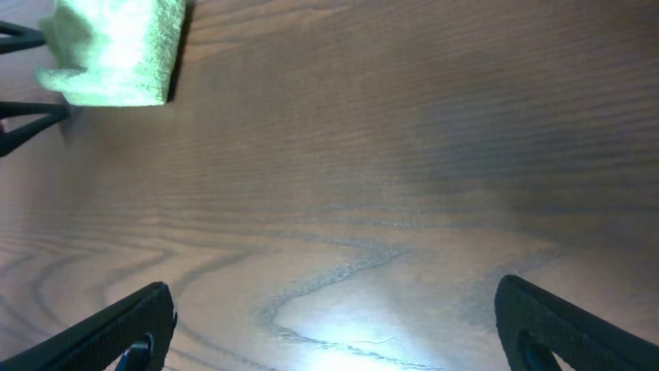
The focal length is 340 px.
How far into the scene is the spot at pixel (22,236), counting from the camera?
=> 38.7 cm
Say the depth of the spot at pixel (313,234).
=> 22.8 cm
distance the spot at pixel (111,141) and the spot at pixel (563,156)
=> 39.0 cm
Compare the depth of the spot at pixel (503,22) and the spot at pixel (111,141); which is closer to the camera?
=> The spot at pixel (503,22)
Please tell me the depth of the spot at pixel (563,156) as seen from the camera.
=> 17.4 cm
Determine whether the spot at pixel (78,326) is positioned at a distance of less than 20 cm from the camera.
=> Yes
